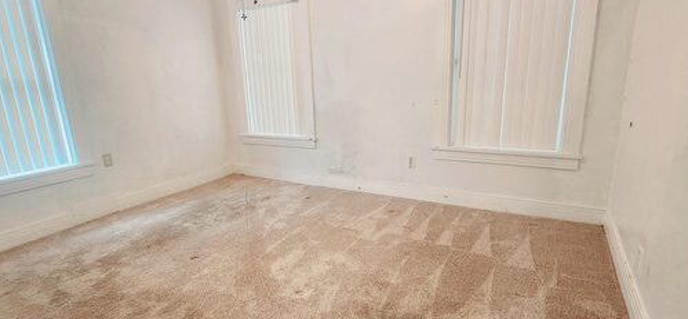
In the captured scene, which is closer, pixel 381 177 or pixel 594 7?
pixel 594 7

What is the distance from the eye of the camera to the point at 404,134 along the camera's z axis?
10.8ft

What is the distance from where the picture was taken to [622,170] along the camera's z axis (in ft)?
7.60

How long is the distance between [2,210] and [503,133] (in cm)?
396

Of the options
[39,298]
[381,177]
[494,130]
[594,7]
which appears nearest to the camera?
[39,298]

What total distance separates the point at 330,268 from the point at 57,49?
2807 mm

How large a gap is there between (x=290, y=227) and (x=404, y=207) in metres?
1.05

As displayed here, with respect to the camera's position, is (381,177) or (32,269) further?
(381,177)

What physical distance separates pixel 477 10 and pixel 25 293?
11.9ft

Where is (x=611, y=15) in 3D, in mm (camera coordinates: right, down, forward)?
(1782, -956, 2434)

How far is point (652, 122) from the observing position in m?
1.78

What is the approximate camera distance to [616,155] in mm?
2524

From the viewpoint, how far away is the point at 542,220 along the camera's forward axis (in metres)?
2.81

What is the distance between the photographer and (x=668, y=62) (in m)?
1.66

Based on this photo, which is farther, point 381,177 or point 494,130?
point 381,177

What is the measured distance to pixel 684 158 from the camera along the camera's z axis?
133 cm

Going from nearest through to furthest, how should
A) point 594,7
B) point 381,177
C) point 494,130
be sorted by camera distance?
point 594,7 → point 494,130 → point 381,177

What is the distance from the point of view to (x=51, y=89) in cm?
278

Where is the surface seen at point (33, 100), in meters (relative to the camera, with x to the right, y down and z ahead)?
(-2.46, -0.47, 2.68)

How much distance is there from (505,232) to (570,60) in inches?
52.1

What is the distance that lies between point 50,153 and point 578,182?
13.9ft

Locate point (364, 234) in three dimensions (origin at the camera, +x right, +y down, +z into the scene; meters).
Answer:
(0.15, 0.57, 2.63)

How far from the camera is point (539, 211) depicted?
2.88 metres
